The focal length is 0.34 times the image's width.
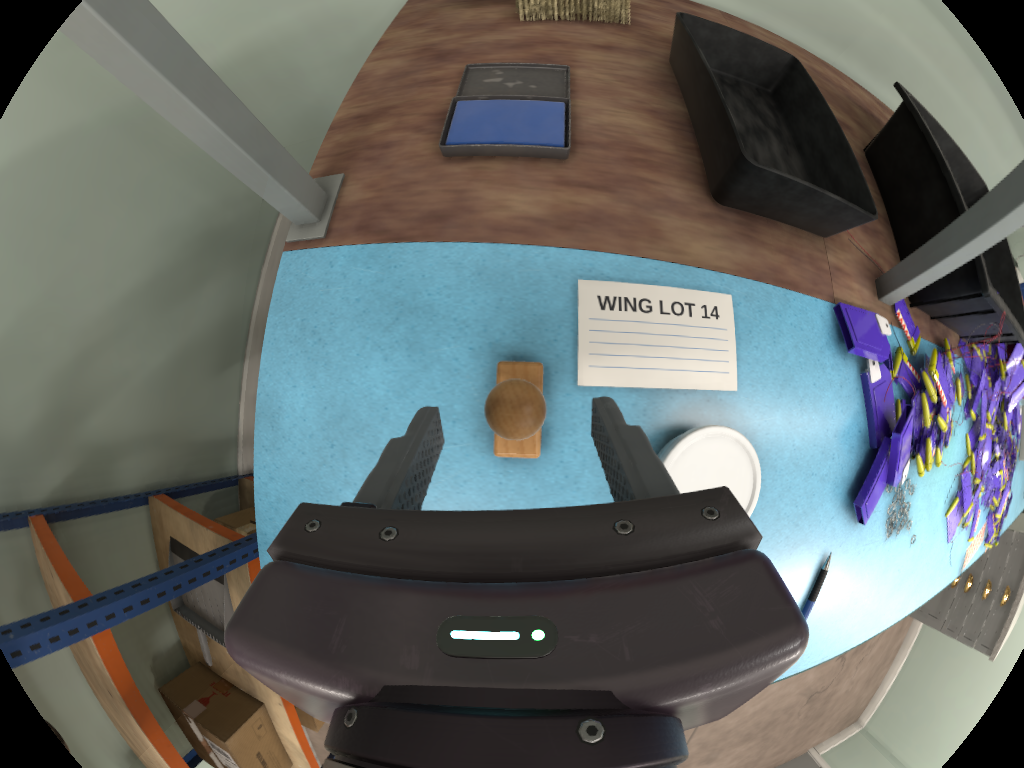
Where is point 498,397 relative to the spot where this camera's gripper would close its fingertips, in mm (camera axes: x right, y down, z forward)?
(-8, -11, 1)

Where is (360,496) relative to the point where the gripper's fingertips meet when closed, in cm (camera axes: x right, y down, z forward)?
(-5.0, 1.8, -6.4)

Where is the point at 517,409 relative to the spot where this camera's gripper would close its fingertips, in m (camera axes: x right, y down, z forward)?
(0.001, -0.006, -0.004)

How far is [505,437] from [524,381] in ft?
0.094

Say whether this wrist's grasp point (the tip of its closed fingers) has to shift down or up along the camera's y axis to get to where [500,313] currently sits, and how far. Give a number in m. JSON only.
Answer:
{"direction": "up", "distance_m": 0.067}

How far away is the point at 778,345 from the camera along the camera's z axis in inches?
8.99

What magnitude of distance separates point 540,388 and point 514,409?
0.064 m

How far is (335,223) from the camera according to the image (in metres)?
0.256

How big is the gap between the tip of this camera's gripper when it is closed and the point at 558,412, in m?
0.077

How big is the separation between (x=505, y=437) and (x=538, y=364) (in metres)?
0.069

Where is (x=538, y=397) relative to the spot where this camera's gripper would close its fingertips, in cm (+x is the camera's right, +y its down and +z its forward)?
(1.1, -1.1, 0.2)

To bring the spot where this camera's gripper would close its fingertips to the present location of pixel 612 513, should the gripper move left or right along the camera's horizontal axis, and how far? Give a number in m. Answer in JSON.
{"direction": "right", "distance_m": 0.020}

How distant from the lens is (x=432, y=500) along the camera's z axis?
0.234m

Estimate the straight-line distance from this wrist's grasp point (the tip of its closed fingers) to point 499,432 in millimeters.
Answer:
10

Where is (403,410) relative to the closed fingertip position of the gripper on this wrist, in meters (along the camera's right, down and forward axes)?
(-0.080, 0.002, 0.077)

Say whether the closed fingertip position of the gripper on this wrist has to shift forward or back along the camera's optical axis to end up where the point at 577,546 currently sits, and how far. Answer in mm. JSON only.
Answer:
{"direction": "back", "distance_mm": 101}

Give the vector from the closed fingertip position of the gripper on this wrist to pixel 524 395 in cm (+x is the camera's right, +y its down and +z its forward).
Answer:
(0.4, -1.2, 0.0)

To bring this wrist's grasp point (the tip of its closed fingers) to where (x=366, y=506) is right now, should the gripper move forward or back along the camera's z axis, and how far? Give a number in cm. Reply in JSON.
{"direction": "back", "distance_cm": 7.3}

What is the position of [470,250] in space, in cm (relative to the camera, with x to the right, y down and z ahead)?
(-3.1, -10.0, 24.6)

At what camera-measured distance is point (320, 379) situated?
0.245 metres
